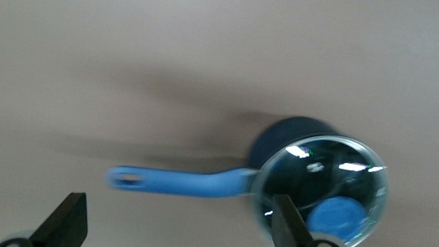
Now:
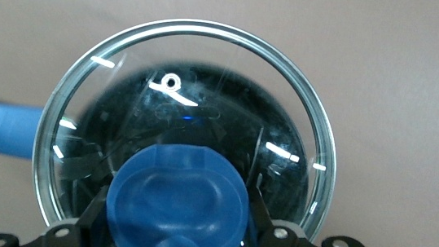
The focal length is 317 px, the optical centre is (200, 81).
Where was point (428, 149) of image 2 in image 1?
out of view
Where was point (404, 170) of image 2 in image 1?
[432, 154]
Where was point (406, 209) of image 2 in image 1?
[435, 176]
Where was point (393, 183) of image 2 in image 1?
[426, 162]
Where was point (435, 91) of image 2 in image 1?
out of view
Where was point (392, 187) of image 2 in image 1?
[425, 164]
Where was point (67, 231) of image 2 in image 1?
on the gripper
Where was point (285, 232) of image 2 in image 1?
on the gripper
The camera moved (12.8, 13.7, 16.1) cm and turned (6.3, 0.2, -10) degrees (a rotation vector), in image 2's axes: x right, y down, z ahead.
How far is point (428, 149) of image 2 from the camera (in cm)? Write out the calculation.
Same point in image 1: out of view, so can't triangulate
Estimated depth ≈ 30.5 cm
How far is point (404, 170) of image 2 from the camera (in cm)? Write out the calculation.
Same point in image 1: (432, 154)
Lens distortion: small
Without the rotation = (432, 154) rotated by (-6.3, -0.2, 10) degrees = (420, 233)
Parallax in y = 233 − 170 = 63 px
Pixels from centre = 233 − 81 = 152 px
Depth = (focal length × move down − pixels from centre × move ahead) / parallax = (317 × 13.7 − 152 × 16.1) / 63 = (4342.9 − 2447.2) / 63 = 1895.7 / 63 = 30.1 cm
